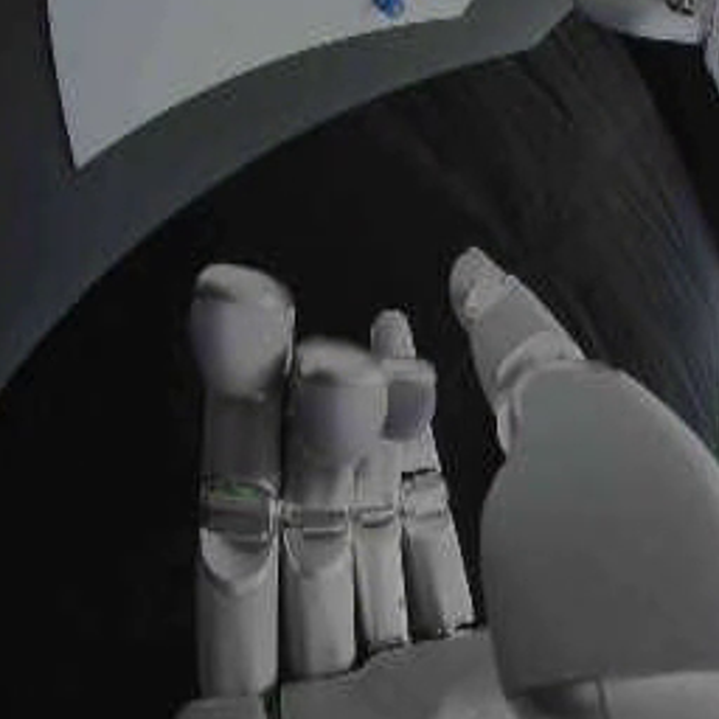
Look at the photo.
Calculate the distance from point x=153, y=217 to point x=214, y=169.
A. 0.4 ft B. 0.1 ft C. 0.2 ft
C.
How far is point x=605, y=167 from where the picture was taken?
A. 4.4 ft B. 2.2 ft
A.
what is distance between point x=619, y=94 and point x=605, y=167
A. 2.5 ft B. 5.0 ft C. 1.2 ft
A.
Where along the depth axis is point x=619, y=94, counting from the camera?
A. 1.4 ft B. 5.4 ft C. 2.7 ft
B.
Distance from point x=661, y=189 to point x=327, y=54?
A. 7.3 ft B. 15.3 ft
A.
Quick one: depth of point x=327, y=54?
A. 1.0 ft B. 1.7 ft C. 3.0 ft
A.
What distance separates point x=153, y=217 from the camera?
A. 0.6 ft B. 0.2 ft C. 0.4 ft D. 1.0 ft
D.
How far is point x=214, y=169 from where the picture was taken?
A. 1.0 ft B. 0.3 ft C. 0.6 ft
A.
